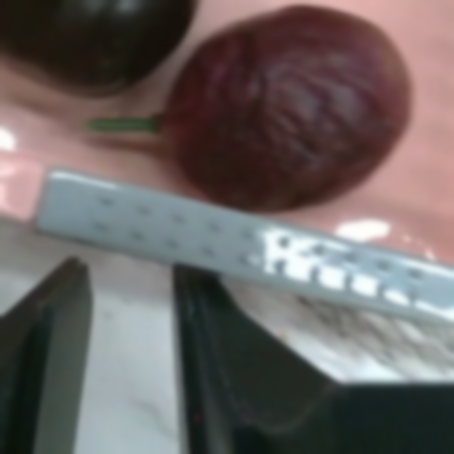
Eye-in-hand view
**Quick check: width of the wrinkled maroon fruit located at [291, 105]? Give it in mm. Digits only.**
59

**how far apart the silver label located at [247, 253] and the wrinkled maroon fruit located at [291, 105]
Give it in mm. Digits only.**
53

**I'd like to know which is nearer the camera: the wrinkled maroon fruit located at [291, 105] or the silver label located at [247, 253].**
silver label

